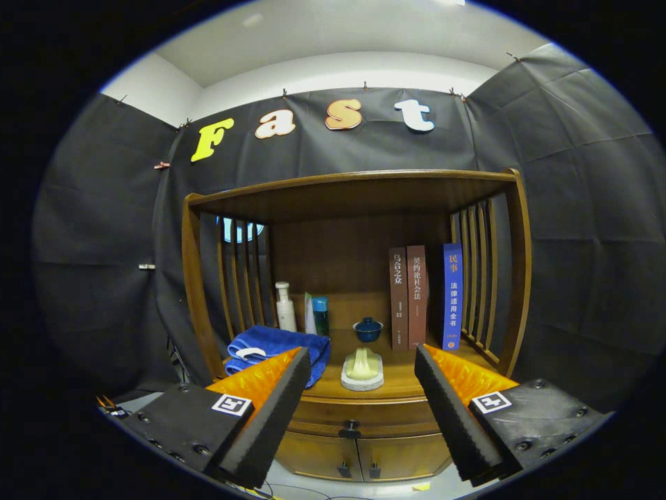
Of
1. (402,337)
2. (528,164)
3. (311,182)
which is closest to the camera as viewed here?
(311,182)

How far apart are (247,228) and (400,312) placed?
0.431 meters

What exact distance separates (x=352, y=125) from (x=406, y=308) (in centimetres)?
107.5

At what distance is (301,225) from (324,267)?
6.18 inches

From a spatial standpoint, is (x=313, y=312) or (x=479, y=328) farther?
(x=313, y=312)

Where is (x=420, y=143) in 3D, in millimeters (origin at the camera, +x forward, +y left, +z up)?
(983, -427, 636)

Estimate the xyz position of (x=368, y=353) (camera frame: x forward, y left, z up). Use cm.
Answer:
(37.4, -6.1, -21.7)

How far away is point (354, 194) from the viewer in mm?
378

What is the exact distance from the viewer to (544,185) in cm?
56.6

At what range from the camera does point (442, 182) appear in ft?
0.984

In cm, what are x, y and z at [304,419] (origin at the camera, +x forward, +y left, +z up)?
(30.2, 6.8, -35.1)

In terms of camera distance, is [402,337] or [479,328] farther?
[402,337]

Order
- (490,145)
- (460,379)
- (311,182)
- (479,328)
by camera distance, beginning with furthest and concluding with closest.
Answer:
(490,145) > (479,328) > (311,182) > (460,379)

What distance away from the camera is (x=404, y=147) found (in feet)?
3.256

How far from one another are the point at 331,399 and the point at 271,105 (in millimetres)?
1572

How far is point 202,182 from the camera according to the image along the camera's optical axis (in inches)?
42.63

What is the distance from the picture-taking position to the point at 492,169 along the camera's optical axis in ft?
2.790

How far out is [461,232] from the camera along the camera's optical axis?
491 mm

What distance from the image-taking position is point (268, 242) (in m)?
0.668

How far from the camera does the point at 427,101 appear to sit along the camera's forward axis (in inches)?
39.51

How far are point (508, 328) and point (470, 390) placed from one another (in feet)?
0.974

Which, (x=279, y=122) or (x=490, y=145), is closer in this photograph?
(x=490, y=145)

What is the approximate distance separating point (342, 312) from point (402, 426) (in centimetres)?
41.2
